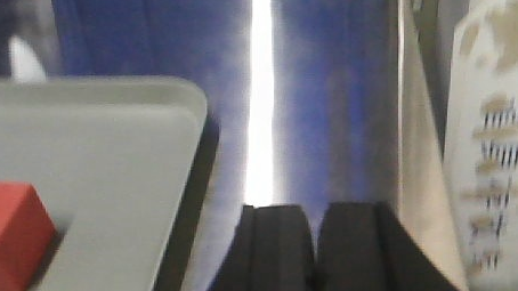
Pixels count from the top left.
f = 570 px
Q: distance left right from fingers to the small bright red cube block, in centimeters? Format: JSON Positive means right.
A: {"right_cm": -12.7}
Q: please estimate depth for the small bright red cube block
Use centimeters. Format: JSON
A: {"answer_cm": 23.6}
